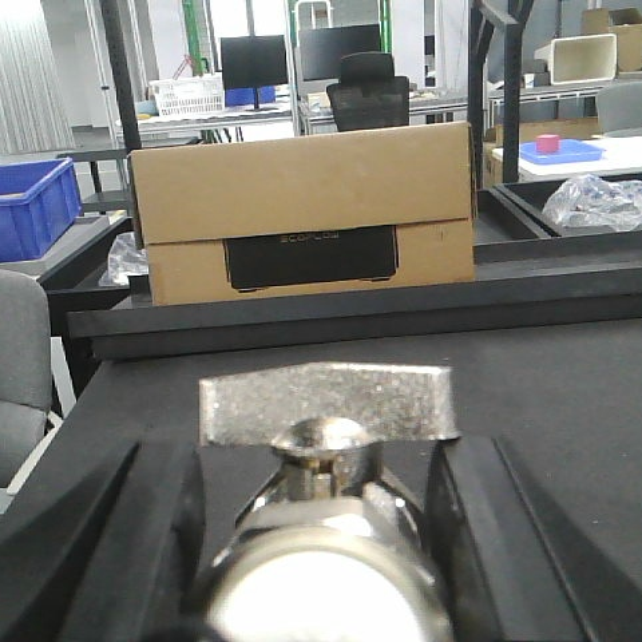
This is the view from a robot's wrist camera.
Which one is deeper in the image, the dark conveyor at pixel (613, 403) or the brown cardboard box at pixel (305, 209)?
The brown cardboard box.
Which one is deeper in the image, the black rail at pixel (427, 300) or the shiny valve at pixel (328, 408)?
The black rail.
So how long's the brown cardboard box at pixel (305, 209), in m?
0.458 meters.
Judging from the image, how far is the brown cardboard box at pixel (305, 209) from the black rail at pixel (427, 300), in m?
0.209 meters.
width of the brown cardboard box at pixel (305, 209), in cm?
21.1 centimeters.
